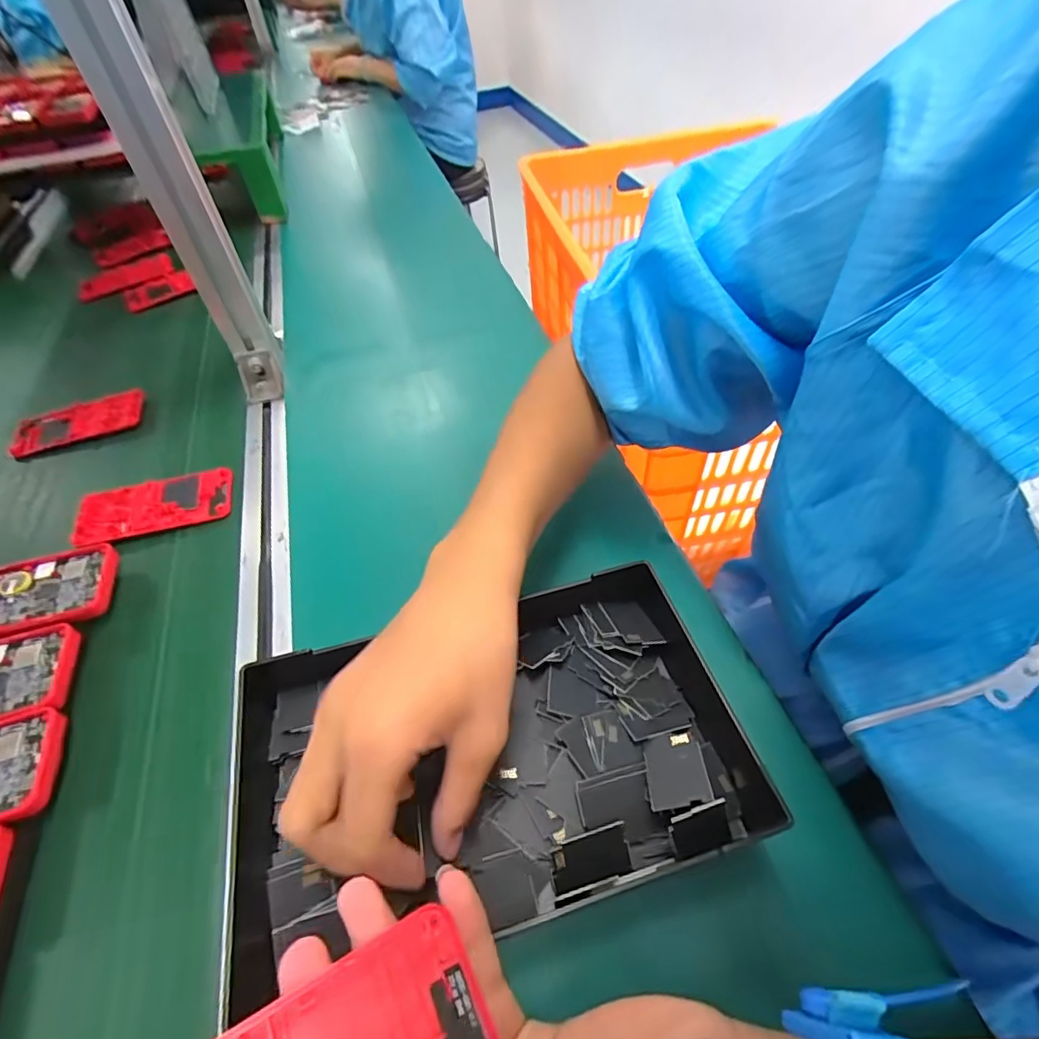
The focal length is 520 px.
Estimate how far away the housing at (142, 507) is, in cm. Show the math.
Edge pixels: (74, 524), (232, 490)
True size ≈ 14.1 cm
Size in the image = √((232 − 74)² + (524 − 490)²) = 162 px
Depth = focal length × true size / size in the image = 520 × 14.1 / 162 = 45.3 cm
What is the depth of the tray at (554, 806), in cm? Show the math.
Edge pixels: (229, 996), (787, 809)
True size ≈ 33.3 cm
Size in the image = √((787 − 229)² + (996 − 809)²) = 589 px
Depth = focal length × true size / size in the image = 520 × 33.3 / 589 = 29.4 cm
